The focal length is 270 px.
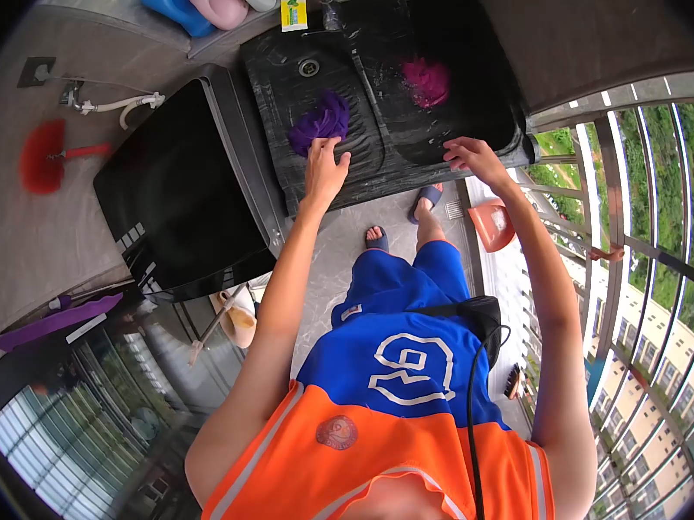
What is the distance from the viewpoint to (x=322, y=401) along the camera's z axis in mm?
241

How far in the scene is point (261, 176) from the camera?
582 millimetres

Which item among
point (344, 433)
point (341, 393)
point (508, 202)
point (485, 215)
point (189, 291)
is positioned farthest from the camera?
point (485, 215)

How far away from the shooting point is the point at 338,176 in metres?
0.452

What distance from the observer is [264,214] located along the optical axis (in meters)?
0.583

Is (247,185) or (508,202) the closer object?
(508,202)

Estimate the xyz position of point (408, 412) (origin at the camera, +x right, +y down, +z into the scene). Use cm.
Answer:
(6.3, 15.7, 23.8)

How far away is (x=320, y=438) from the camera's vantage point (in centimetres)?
19.6

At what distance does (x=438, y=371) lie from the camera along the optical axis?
341 millimetres

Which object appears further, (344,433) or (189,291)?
(189,291)

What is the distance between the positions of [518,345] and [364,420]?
1674 mm

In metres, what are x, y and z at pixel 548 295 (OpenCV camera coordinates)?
(0.285, 0.049, 0.298)

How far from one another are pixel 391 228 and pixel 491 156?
1081mm

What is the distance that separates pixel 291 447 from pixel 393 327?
286 millimetres

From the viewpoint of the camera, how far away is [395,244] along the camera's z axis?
4.731 feet

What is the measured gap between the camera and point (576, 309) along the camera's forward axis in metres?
0.276

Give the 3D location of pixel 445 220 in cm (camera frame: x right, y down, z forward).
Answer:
(53.5, -21.6, 137.3)

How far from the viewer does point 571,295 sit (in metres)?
0.281

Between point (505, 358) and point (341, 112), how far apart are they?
1.707 meters

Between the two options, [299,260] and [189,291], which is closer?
[299,260]

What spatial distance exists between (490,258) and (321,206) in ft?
3.898

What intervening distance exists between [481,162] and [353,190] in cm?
33.1

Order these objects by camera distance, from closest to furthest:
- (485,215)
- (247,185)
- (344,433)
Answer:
(344,433) → (247,185) → (485,215)
